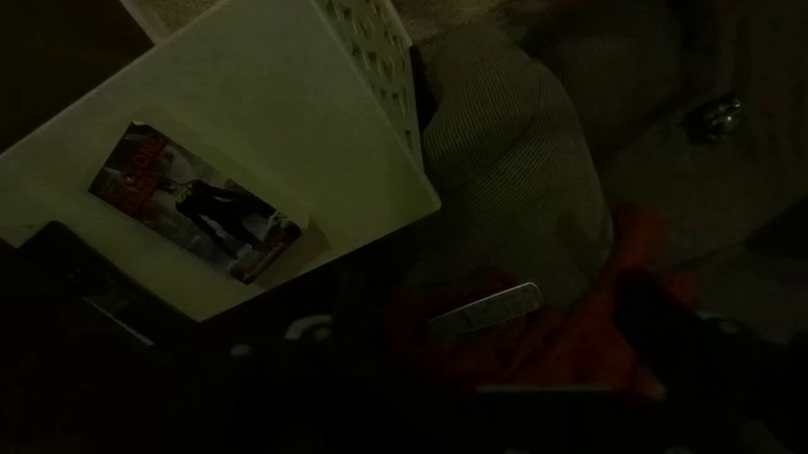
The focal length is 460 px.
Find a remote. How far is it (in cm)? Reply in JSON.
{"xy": [487, 310], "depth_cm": 61.9}
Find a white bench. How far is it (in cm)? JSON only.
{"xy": [297, 108], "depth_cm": 41.5}
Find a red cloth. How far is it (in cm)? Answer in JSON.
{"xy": [593, 347], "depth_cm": 66.4}
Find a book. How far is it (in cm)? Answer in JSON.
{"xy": [202, 201], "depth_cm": 43.4}
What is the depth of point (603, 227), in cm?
72.0
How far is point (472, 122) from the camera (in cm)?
62.2
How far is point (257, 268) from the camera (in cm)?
48.4
